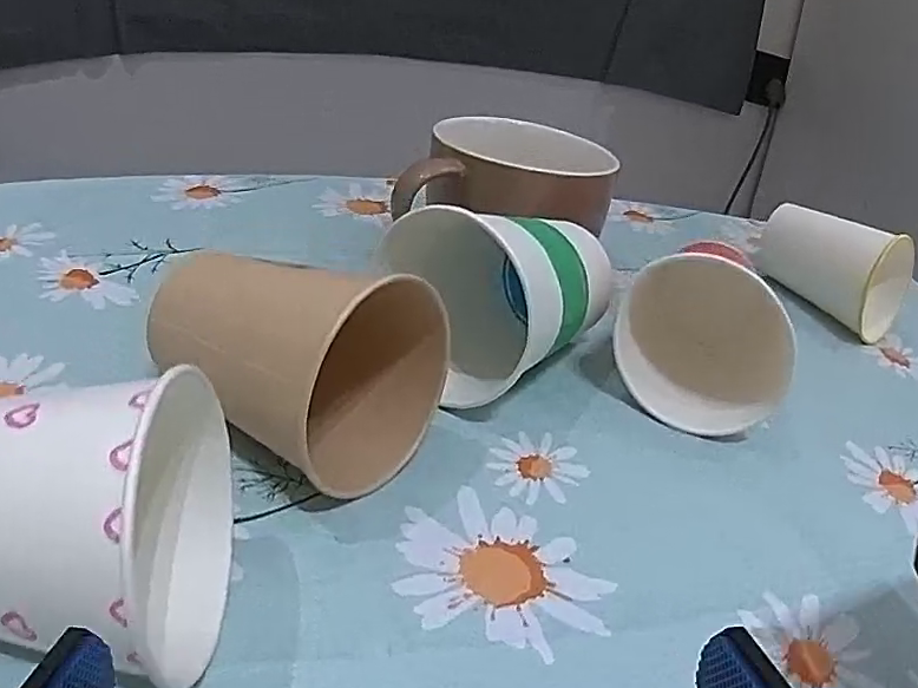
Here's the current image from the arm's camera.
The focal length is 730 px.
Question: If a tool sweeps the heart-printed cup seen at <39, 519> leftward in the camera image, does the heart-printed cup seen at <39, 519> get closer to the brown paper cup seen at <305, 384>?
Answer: no

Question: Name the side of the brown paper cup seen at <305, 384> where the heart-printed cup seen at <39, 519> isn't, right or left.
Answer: right

